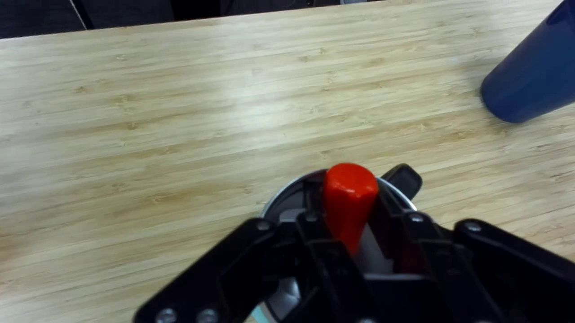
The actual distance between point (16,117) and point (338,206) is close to 255 mm.
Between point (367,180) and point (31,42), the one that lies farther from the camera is point (31,42).
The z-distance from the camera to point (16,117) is 250 mm.
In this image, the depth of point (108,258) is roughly 229 mm.
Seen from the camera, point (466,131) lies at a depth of 308 mm.
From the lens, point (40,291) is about 217 mm away.
